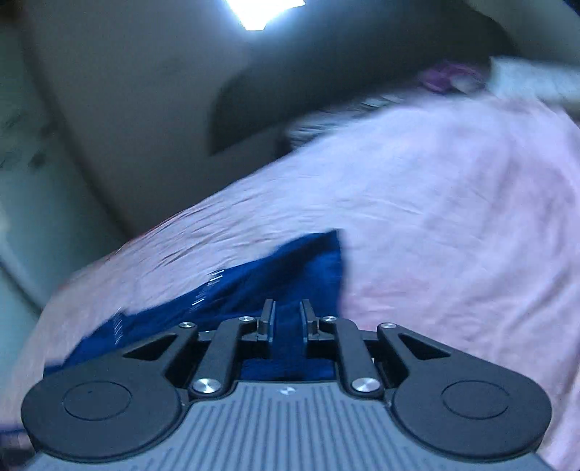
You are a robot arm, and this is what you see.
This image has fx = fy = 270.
Where along the depth axis is the point at column 335, row 102, counting from the camera?
108.5 centimetres.
Find the depth of the point at column 275, row 65.
107.4 centimetres.
In this image, is the point at column 156, row 124 over 200 centimetres away from the camera?
No.
Note to self: check how much farther the point at column 197, row 79 is from the camera than the point at column 75, row 353.
79.0 centimetres.
Which is closer to where the photo was taken from, the point at column 474, row 206 or the point at column 161, row 250?
The point at column 474, row 206.
Estimate how far the point at column 474, row 206 lies from the point at column 197, row 79 in the physical scene.
130.2 centimetres.
So how far is the point at column 161, row 250 from the point at column 275, row 65?
106.3 centimetres.
